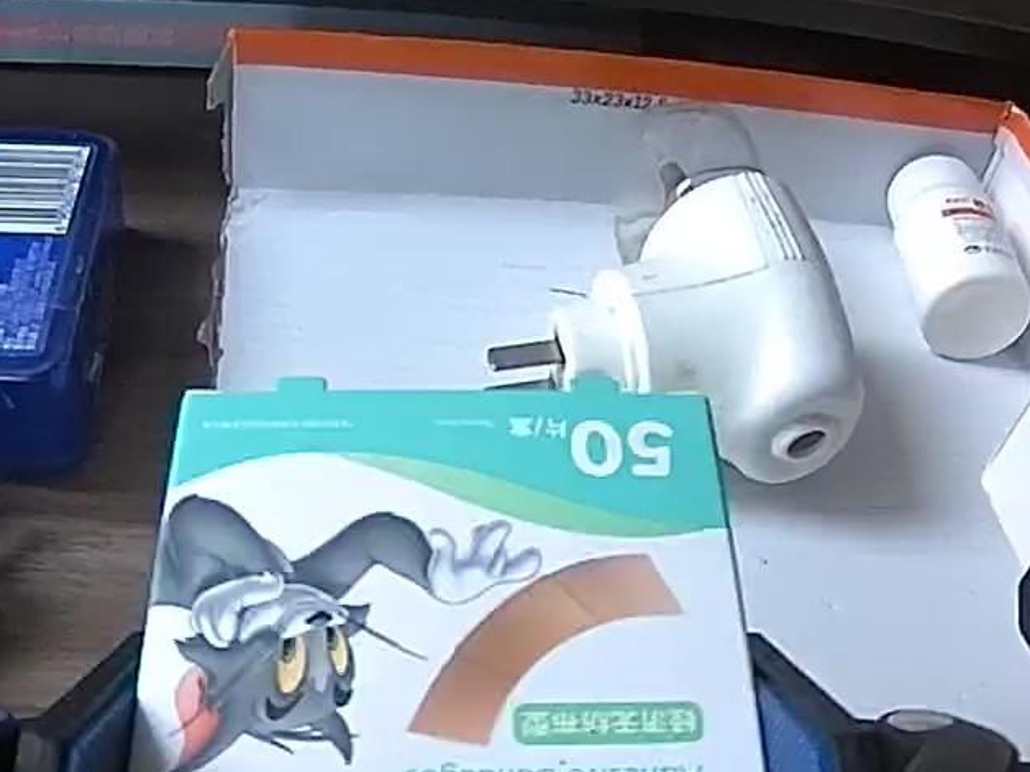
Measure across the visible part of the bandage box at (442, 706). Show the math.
True size ≈ 6.5 cm
Opposite edges: (138, 710), (753, 703)
Apparent size = √((753 - 138)² + (710 - 703)²) = 615 px
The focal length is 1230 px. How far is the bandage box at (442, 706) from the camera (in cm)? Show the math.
Depth = focal length × true size / apparent size = 1230 × 6.5 / 615 = 13.0 cm
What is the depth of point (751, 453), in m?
0.254
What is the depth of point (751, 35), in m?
0.324
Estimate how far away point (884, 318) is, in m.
0.326
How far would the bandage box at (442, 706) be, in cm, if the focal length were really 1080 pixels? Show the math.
Depth = focal length × true size / apparent size = 1080 × 6.5 / 615 = 11.4 cm
